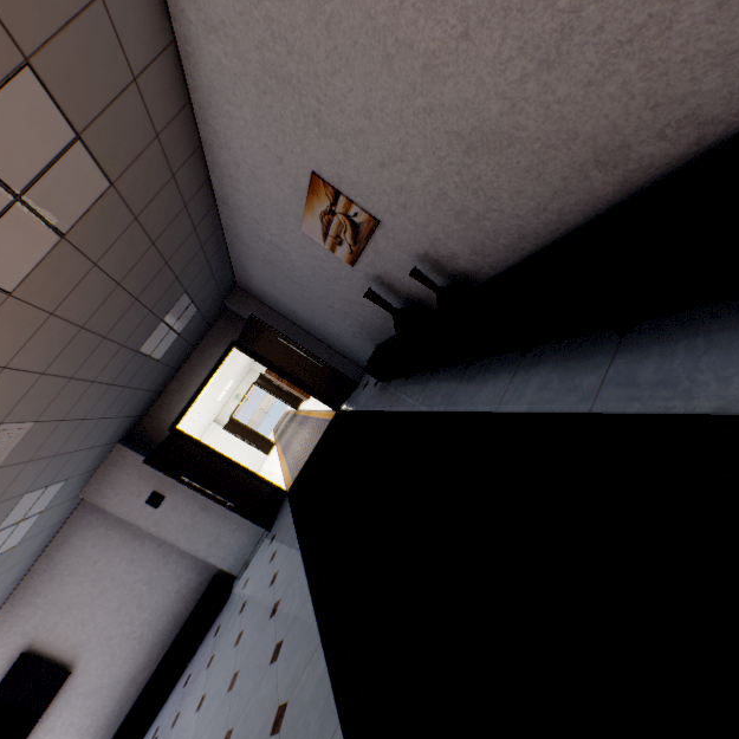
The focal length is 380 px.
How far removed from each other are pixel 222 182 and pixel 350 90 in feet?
7.45

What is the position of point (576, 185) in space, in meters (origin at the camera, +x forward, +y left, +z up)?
(1.84, -1.02, 0.91)

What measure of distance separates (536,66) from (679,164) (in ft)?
2.32

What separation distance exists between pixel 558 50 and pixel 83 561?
877 centimetres

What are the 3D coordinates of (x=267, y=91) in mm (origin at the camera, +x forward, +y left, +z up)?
(2392, 644, 1767)

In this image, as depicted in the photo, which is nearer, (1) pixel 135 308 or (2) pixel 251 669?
(2) pixel 251 669

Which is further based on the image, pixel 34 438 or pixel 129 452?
pixel 129 452

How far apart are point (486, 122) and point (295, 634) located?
3.89 metres

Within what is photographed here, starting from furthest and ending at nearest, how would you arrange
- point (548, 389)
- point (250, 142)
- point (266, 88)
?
point (250, 142) → point (266, 88) → point (548, 389)

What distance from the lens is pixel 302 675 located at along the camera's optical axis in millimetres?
2696

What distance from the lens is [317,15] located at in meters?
1.79

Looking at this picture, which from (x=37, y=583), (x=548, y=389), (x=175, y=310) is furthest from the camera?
(x=37, y=583)

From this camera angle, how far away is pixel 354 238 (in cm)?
336

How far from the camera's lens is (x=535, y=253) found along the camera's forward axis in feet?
7.82

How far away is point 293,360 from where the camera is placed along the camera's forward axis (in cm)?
741

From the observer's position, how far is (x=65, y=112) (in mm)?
2054

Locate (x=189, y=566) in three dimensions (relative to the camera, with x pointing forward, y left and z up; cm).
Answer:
(691, 325, -356)

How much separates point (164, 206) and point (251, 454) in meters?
15.8

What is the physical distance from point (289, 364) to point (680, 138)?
6.72 m

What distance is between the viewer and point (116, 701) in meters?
6.43

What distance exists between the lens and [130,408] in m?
5.98

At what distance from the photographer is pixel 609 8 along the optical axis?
1238mm

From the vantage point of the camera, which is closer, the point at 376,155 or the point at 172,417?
the point at 376,155
